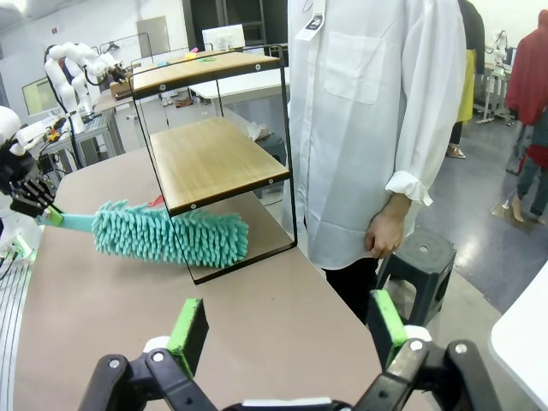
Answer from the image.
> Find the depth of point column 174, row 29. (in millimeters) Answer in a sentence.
Measured from the camera, point column 174, row 29 is 5382mm away.
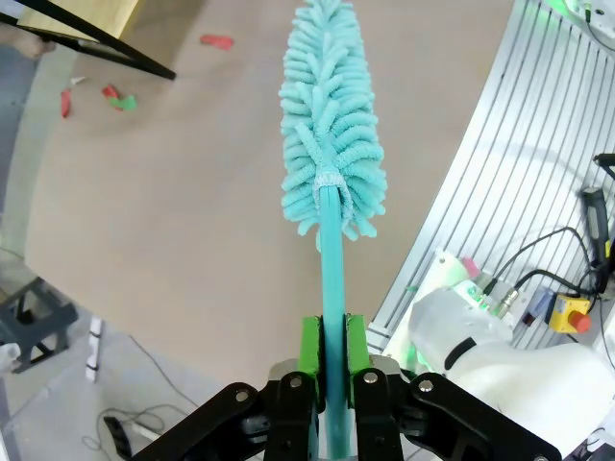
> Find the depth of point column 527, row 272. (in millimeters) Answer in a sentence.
Measured from the camera, point column 527, row 272 is 600mm away.
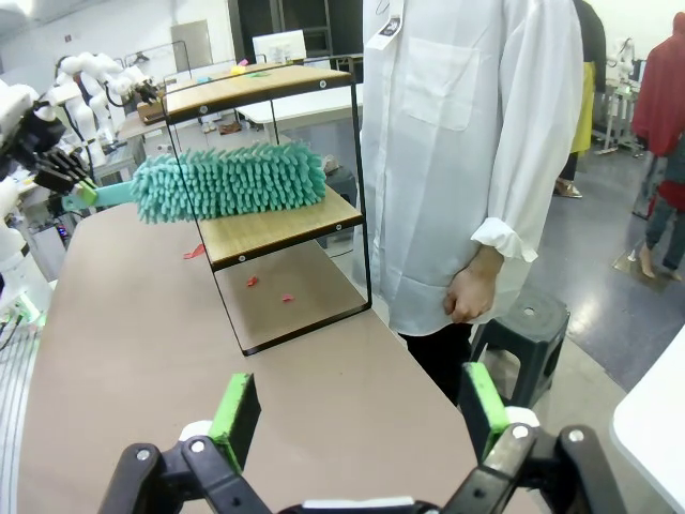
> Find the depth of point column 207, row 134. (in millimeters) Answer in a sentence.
Measured from the camera, point column 207, row 134 is 5173mm away.
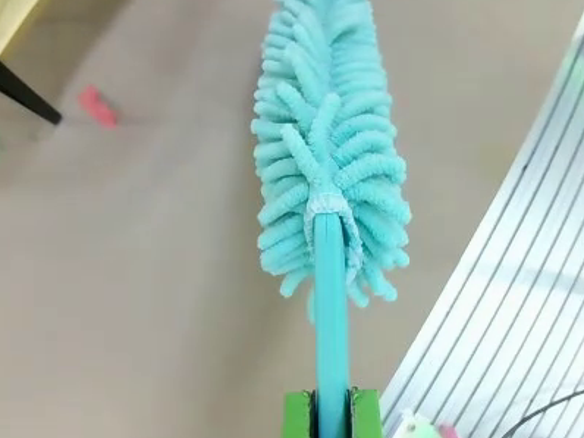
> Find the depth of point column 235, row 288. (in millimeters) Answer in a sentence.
Measured from the camera, point column 235, row 288 is 473mm away.
